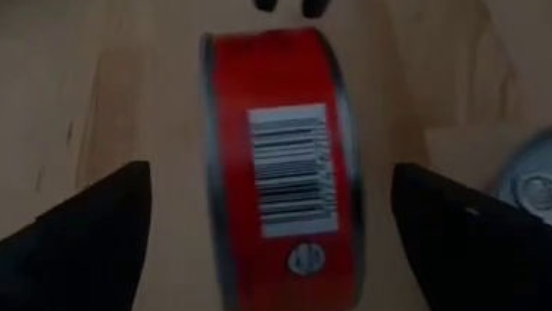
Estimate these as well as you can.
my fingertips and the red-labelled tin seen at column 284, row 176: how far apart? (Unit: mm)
approximately 5 mm
